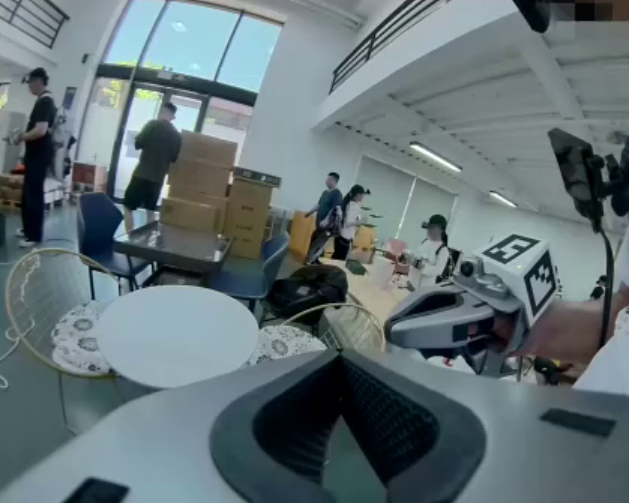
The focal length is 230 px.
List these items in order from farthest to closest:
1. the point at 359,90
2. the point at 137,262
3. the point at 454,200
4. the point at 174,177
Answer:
the point at 454,200
the point at 174,177
the point at 359,90
the point at 137,262

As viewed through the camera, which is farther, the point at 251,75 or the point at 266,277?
the point at 251,75

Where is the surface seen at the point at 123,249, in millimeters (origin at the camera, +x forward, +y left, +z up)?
(1032, 1012, 0)

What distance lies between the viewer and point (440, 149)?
349.1 cm

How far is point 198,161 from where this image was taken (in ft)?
8.748

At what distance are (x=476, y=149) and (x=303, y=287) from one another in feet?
11.615

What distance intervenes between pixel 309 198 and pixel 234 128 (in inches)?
82.37

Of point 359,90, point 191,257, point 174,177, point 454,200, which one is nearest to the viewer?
point 191,257

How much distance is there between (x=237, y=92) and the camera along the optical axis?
374.3 cm

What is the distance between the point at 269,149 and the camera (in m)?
4.199

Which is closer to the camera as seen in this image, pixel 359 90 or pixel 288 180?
pixel 359 90

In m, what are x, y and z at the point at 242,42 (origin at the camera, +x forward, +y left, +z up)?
(3.405, 1.497, 4.041)

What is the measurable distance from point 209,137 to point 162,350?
2.851 m

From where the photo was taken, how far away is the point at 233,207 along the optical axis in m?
3.034

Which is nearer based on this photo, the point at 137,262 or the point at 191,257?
the point at 191,257

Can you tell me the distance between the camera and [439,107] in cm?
224.2

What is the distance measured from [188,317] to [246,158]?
408.7 cm

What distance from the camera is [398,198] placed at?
5317mm

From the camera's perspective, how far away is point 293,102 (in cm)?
398.2

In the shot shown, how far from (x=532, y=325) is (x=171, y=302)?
935mm

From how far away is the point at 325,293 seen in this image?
4.315 ft

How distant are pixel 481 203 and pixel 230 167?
5593 millimetres

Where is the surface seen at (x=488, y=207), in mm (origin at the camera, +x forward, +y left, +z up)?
(4603, -4245, 1052)
